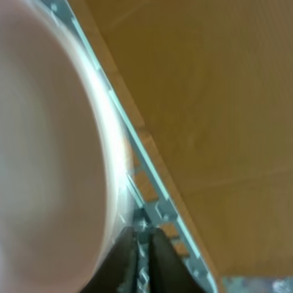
the plate at 7,139 side-to-side offset from the jaws ... Left by 9.9 centimeters.
fingertip advance needed to reach the plate at 7,139 ... 10.2 centimeters.
